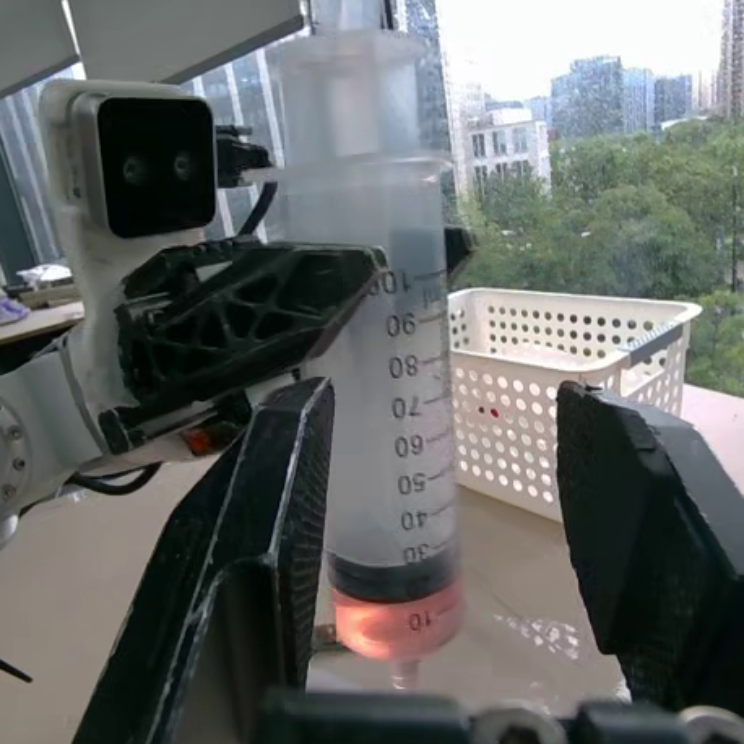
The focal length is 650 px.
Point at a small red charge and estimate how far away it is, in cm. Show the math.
Location: (393, 616)
Edges: (337, 628), (460, 617)
Apparent size = √((460 - 337)² + (628 - 617)²) = 123 px
Actual size ≈ 3.8 cm
Distance from the camera = focal length × actual size / apparent size = 650 × 3.8 / 123 = 20.1 cm
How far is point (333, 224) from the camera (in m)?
0.164
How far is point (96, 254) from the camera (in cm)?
19.4
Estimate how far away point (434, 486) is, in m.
0.183
